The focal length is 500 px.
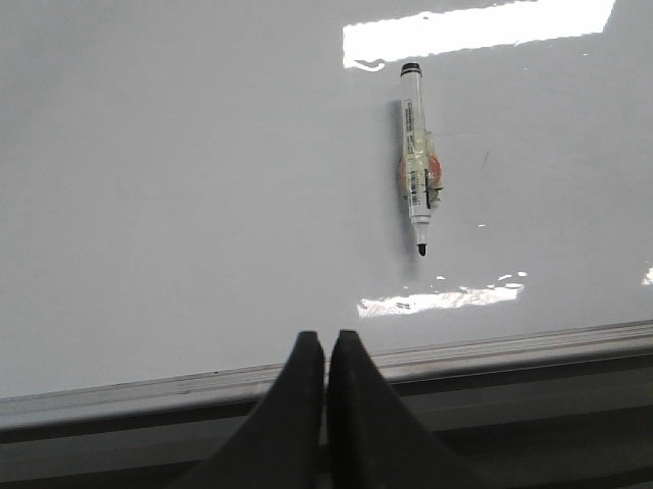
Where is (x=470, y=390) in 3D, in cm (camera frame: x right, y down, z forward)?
(9.5, 11.0, 33.4)

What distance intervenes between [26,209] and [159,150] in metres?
0.099

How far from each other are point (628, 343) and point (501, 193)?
0.126 meters

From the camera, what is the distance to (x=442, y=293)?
34.0 centimetres

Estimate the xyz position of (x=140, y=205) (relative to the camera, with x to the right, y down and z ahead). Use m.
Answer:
(-0.132, -0.013, 0.356)

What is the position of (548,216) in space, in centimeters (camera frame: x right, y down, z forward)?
(15.5, -0.5, 35.4)

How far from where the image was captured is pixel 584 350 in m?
0.327

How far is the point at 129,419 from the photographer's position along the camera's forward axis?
319mm

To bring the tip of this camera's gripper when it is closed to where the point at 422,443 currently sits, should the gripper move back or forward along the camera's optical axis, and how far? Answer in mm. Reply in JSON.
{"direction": "back", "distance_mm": 44}

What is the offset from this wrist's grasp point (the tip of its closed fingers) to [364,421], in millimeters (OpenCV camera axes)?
(6, -3, -39)

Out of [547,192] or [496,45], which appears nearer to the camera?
[547,192]

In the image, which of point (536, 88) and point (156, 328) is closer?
point (156, 328)

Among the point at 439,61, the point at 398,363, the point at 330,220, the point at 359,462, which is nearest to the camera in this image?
the point at 359,462

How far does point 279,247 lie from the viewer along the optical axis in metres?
0.348

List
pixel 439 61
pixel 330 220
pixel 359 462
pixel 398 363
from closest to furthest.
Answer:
1. pixel 359 462
2. pixel 398 363
3. pixel 330 220
4. pixel 439 61

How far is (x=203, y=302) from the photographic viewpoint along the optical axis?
0.338m

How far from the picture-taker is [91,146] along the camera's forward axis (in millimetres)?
368

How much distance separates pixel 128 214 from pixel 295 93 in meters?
0.150

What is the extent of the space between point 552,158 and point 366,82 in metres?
0.146

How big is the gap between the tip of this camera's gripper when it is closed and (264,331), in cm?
22.3

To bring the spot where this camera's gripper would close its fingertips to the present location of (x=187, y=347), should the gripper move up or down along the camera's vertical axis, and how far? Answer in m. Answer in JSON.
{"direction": "down", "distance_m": 0.048}

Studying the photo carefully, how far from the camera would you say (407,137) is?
1.133ft

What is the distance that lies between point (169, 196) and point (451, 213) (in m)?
0.200

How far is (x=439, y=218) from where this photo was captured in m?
0.353

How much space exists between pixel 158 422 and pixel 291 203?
167 mm

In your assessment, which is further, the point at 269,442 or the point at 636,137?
the point at 636,137

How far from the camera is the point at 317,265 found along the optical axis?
0.344 m
